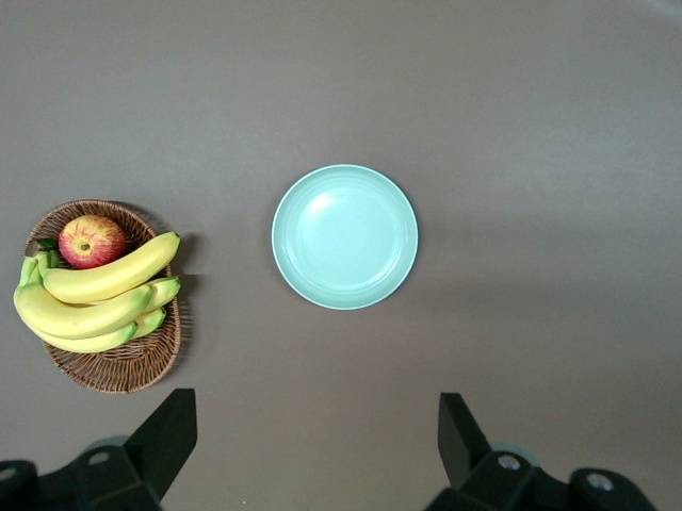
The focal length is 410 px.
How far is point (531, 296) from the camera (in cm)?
59.6
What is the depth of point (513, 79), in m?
0.547
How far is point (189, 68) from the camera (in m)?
0.551
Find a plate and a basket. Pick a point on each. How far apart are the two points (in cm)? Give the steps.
Plate: at (344, 235), depth ≈ 58.1 cm
Basket: at (117, 373), depth ≈ 61.0 cm
Offset across the image ≈ 39.4 cm
Depth offset = 61.0 - 58.1 = 2.9 cm
Straight-line distance = √(offset across the image² + depth offset²) = √(39.4² + 2.9²) = 39.5 cm
